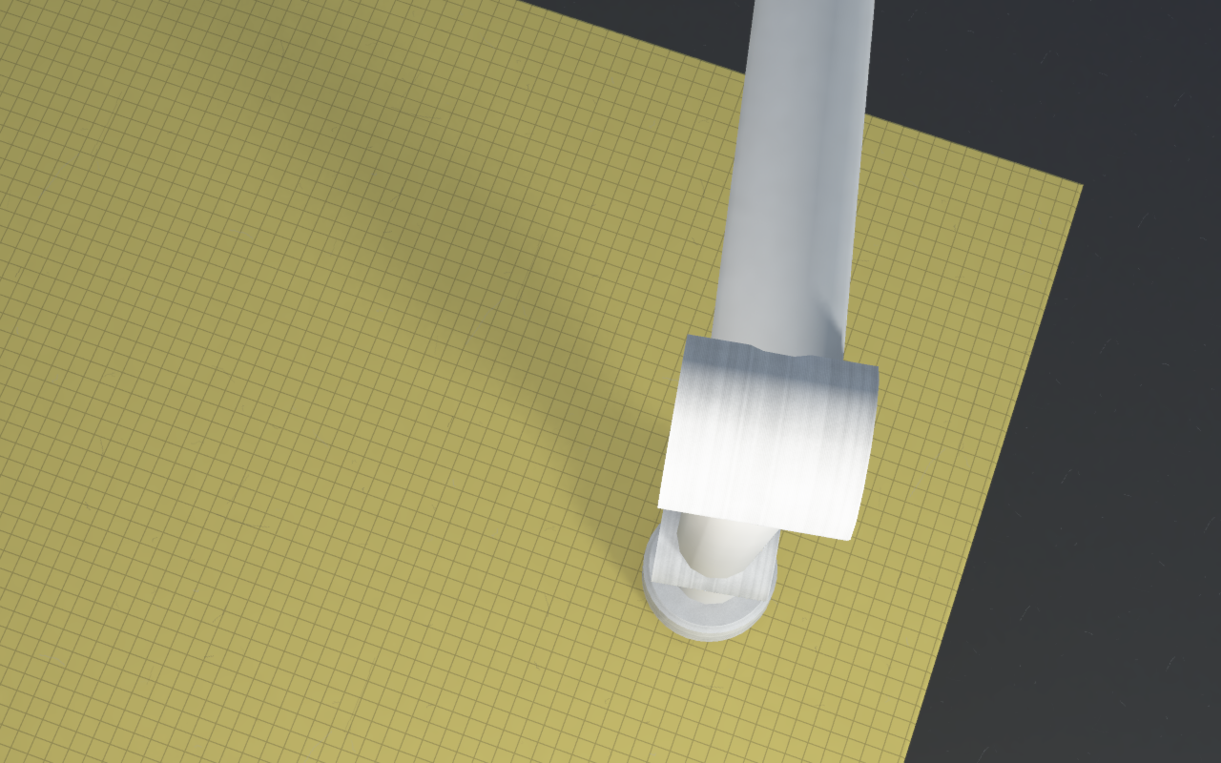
more remote of the point at [780, 371] and the point at [972, 41]	the point at [972, 41]
range to the point at [1097, 476]	2.27 m
the point at [1097, 476] distance from the point at [780, 371]	1.49 m
the point at [972, 41] distance from the point at [651, 593]	1.13 m
shallower of the point at [651, 593] and the point at [811, 59]	the point at [811, 59]
